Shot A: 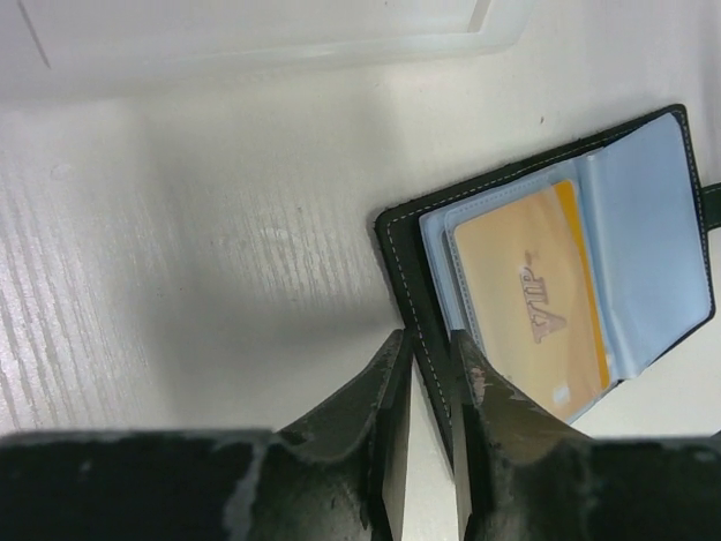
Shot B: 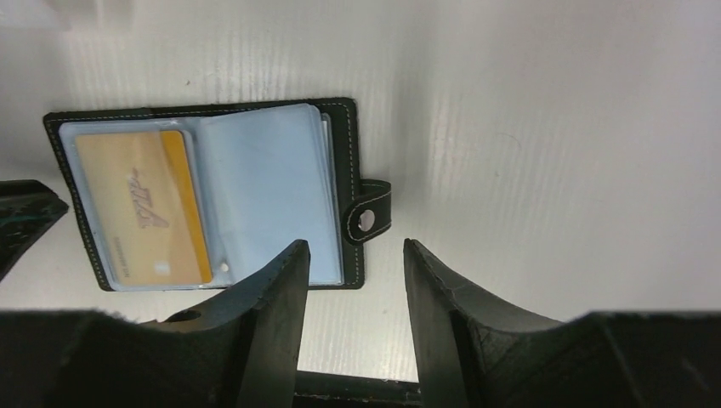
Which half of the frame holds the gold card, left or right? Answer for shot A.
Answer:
Right
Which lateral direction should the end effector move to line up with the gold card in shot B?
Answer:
Left
